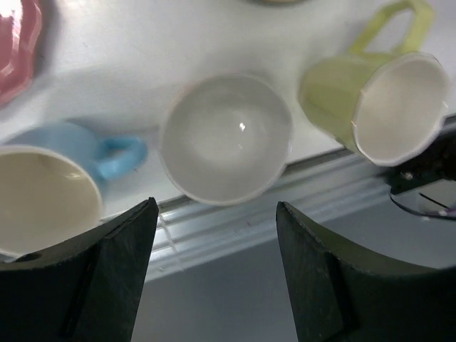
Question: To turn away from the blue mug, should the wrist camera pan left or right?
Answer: Right.

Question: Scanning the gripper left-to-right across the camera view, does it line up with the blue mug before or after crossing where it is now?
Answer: Before.

